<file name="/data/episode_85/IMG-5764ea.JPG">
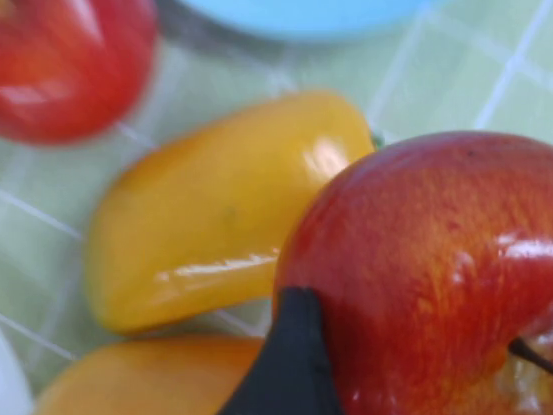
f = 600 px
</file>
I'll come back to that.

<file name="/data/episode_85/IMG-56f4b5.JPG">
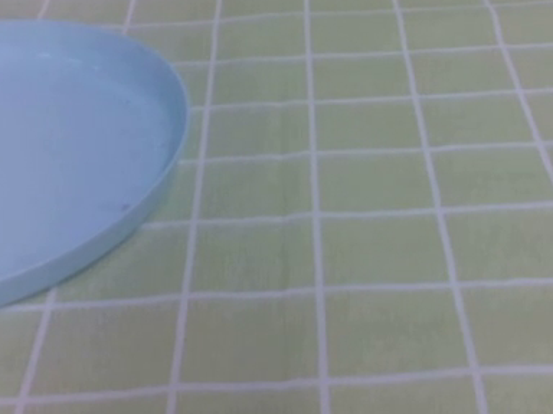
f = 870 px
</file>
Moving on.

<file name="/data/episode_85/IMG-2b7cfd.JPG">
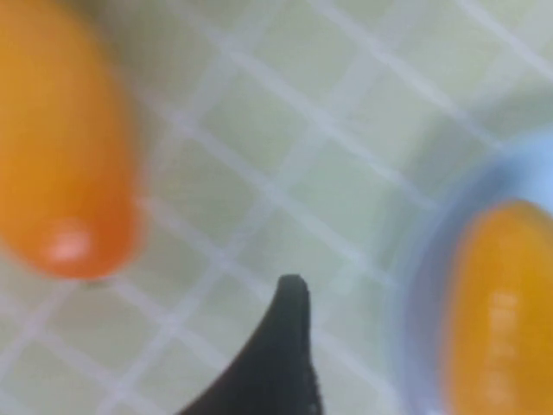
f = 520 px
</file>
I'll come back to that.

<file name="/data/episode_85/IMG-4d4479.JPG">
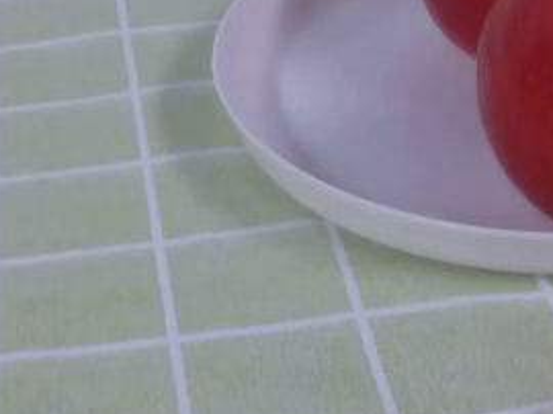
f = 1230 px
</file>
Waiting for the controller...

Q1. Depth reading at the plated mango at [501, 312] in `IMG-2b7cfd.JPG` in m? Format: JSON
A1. {"answer_m": 0.214}

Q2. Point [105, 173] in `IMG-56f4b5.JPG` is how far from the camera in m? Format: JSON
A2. {"answer_m": 0.392}

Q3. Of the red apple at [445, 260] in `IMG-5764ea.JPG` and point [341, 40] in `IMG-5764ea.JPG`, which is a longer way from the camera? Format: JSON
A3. {"answer": "point [341, 40] in `IMG-5764ea.JPG`"}

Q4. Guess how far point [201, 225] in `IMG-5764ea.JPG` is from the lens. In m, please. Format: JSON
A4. {"answer_m": 0.201}

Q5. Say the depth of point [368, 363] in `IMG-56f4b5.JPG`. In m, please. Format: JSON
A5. {"answer_m": 0.310}

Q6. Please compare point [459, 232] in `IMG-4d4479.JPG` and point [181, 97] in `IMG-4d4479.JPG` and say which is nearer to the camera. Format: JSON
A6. {"answer": "point [459, 232] in `IMG-4d4479.JPG`"}

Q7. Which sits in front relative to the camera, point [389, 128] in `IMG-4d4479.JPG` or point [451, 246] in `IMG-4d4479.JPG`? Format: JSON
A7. {"answer": "point [451, 246] in `IMG-4d4479.JPG`"}

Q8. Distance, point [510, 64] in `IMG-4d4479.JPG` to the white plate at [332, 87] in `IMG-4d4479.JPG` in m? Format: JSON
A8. {"answer_m": 0.098}

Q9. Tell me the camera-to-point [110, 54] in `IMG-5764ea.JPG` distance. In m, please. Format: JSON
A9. {"answer_m": 0.195}

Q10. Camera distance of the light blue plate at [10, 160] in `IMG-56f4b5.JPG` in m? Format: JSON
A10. {"answer_m": 0.405}

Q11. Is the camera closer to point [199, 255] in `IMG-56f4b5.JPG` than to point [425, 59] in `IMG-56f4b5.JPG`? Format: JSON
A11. {"answer": true}

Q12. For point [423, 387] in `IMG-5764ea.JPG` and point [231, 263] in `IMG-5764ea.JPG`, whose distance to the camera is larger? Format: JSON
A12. {"answer": "point [231, 263] in `IMG-5764ea.JPG`"}

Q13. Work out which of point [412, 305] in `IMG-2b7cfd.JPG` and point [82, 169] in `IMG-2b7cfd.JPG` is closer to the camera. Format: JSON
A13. {"answer": "point [82, 169] in `IMG-2b7cfd.JPG`"}

